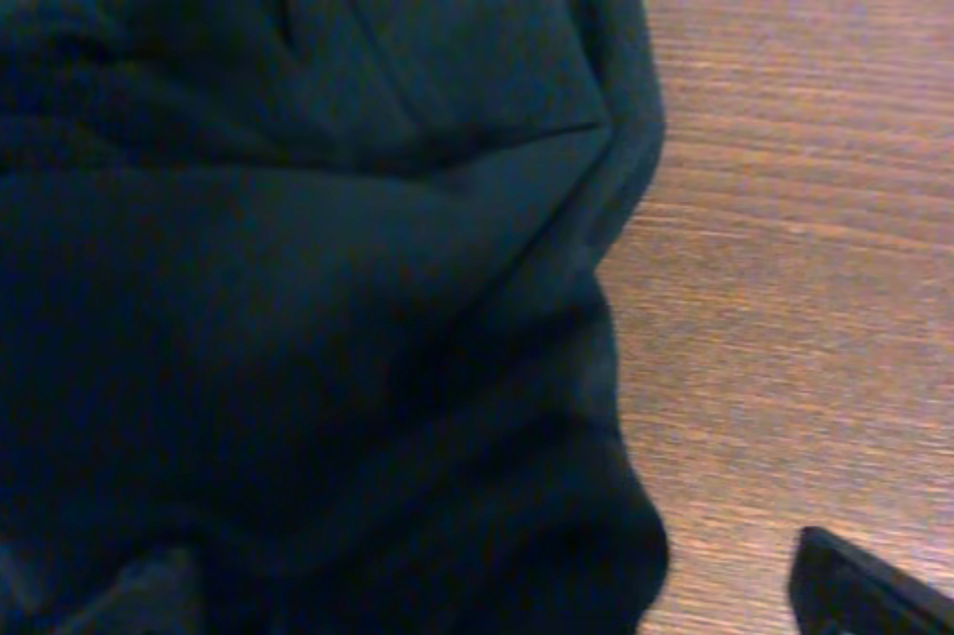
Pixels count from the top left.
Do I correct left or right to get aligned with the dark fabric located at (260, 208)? Left
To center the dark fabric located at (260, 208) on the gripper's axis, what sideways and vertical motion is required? 6.6 cm to the left, 3.1 cm up
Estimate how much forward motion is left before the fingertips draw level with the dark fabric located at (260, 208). 9.8 cm
